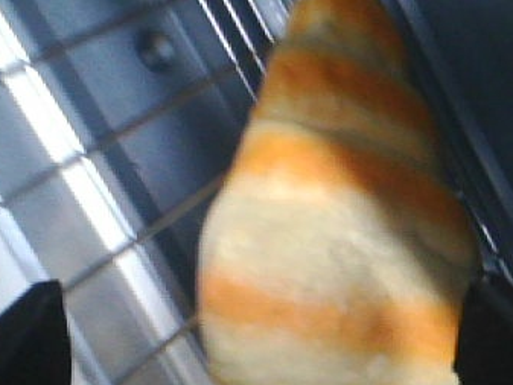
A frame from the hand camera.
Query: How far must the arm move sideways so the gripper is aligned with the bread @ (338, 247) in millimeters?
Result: 13 mm to the right
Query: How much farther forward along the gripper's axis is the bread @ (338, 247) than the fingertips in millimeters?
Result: 37 mm
